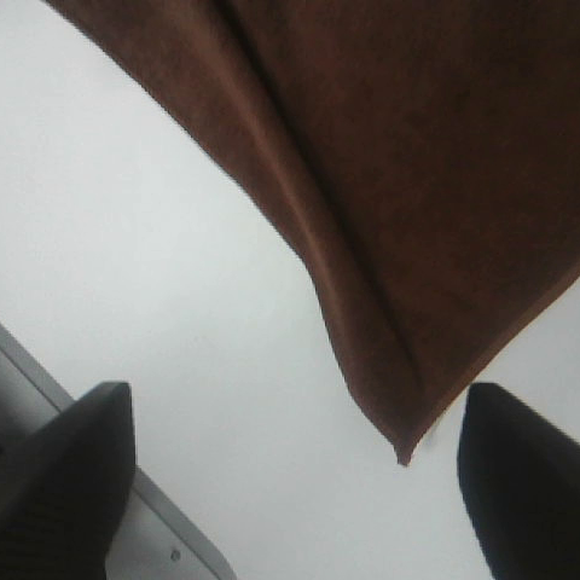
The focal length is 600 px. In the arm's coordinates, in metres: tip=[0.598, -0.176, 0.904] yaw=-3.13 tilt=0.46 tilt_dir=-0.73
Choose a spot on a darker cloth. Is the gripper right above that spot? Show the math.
Darker cloth: pixel (504, 186)
Where the gripper would land: (394, 332)
Gap right in the image ≈ 0.038 m
Gap up in the image ≈ 0.055 m
Image right, in the arm's axes = (cos(yaw), sin(yaw)) = (cos(-3.13), sin(-3.13)) = (-1.000, -0.012)
Image up, in the arm's axes = (-sin(yaw), cos(yaw)) = (0.012, -1.000)
Move = gap right × image right + gap up × image up = 0.038 × (-1.000, -0.012) + 0.055 × (0.012, -1.000) = (-0.037, -0.055) m
New position = tip + move = (0.598, -0.176) + (-0.037, -0.055) = (0.561, -0.231) m
Length of the move = √((-0.037)² + (-0.055)²) = 0.066 m
Lined up (within 0.02 m)? 0.066 ≥ 0.02, so no
